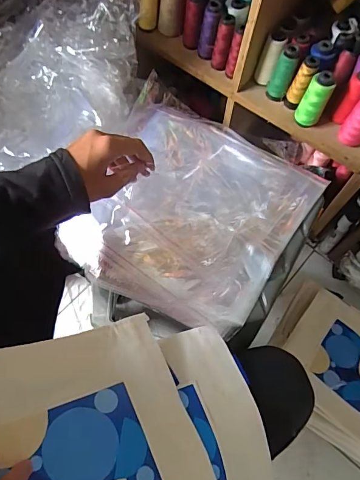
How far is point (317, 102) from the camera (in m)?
0.740
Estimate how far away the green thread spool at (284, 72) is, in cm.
79.5
